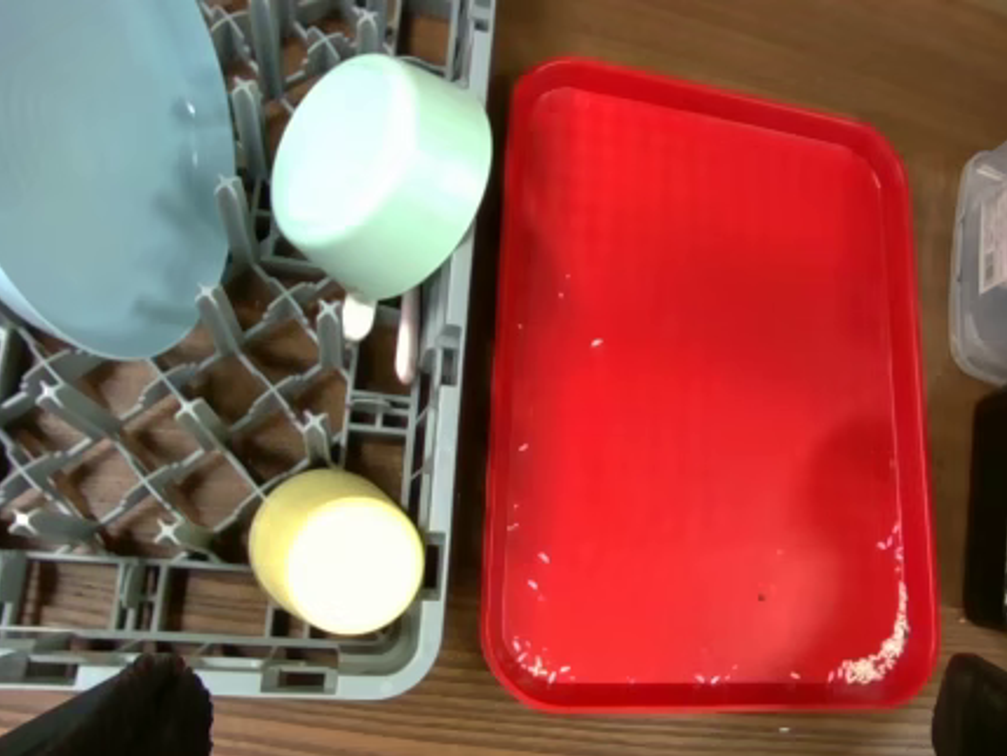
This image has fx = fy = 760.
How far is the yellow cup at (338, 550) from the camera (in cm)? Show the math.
Real size ≈ 5.9 cm
Edge pixels: (283, 606), (389, 500)
Size in pixels = √((389 - 283)² + (606 - 500)²) = 150 px
Depth = focal length × real size / size in pixels = 760 × 5.9 / 150 = 29.9 cm
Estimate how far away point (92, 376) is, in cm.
38.5
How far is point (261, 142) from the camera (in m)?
0.386
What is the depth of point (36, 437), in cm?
37.5
